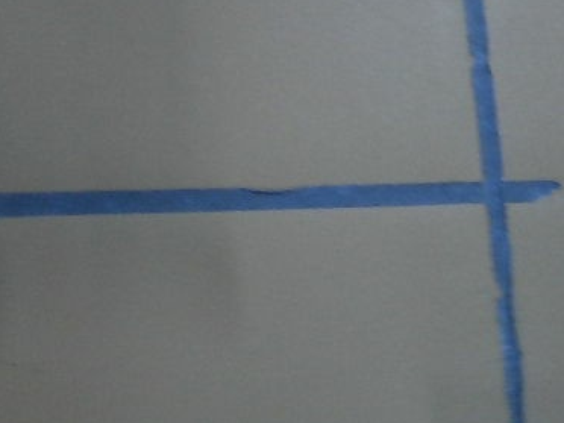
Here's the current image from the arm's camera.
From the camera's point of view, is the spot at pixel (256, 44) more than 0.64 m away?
No.

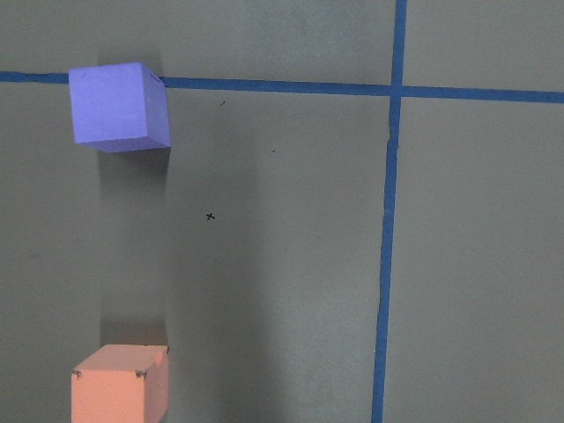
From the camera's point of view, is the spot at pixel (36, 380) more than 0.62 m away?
No.

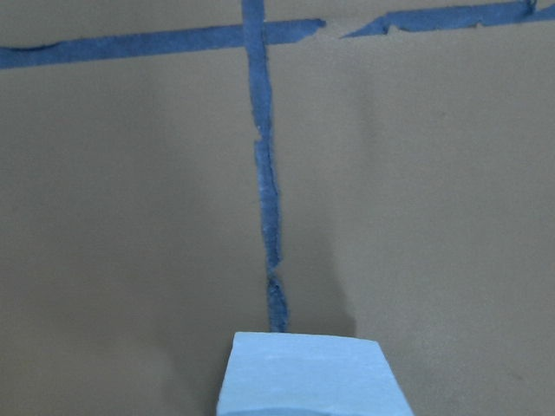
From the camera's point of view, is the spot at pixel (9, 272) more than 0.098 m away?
Yes.

